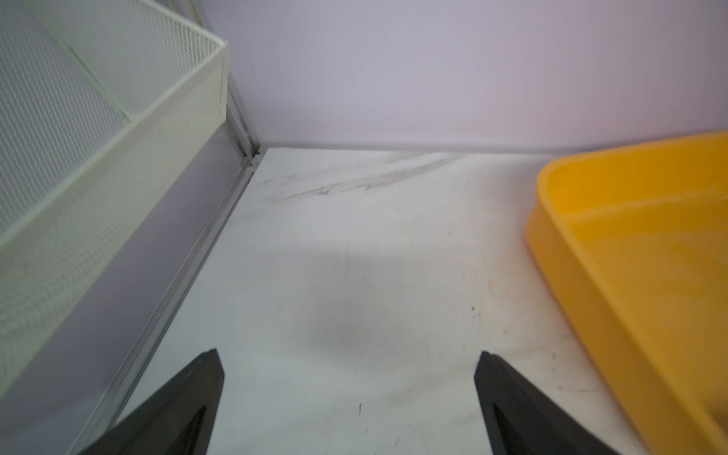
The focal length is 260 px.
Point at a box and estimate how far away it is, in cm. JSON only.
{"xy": [629, 275], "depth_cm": 23.8}
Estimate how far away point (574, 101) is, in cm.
31.8
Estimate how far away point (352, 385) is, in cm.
21.2
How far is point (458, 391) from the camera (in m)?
0.202
